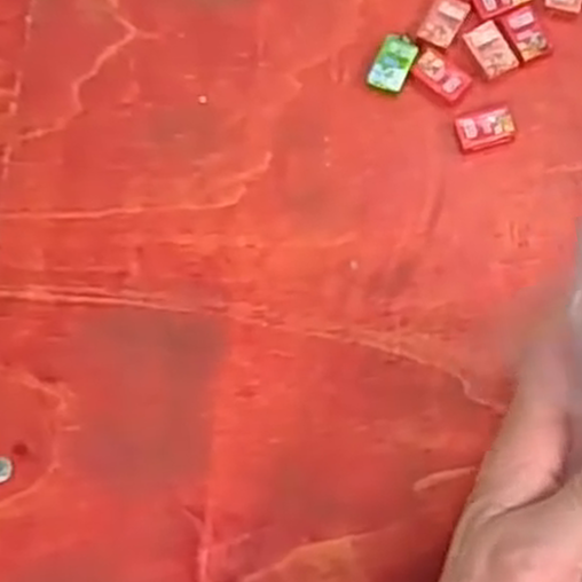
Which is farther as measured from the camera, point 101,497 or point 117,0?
point 117,0

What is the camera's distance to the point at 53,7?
469 millimetres

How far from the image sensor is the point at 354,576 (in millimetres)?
377

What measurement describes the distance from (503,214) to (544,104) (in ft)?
0.19

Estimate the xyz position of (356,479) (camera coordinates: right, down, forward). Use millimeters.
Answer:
(28, 79, 387)

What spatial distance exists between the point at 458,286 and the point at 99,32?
21.5 centimetres

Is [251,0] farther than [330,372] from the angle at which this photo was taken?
Yes

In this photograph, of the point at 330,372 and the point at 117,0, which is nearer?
the point at 330,372

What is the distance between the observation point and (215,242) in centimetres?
42.2

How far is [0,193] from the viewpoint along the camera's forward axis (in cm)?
44.6

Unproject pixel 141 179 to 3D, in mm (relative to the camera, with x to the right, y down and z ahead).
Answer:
(-68, -52, 434)

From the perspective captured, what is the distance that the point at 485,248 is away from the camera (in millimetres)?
402

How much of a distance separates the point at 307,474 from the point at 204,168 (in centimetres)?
14.8

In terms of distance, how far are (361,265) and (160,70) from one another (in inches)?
5.42

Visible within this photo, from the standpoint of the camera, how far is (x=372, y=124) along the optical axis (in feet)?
1.39

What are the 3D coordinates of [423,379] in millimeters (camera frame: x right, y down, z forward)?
(57, 38, 391)

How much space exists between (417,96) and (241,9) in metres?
0.10

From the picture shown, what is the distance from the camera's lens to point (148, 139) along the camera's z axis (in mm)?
439

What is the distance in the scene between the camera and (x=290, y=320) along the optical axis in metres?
0.41

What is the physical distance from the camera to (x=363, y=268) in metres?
0.41

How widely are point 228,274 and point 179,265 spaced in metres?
0.02
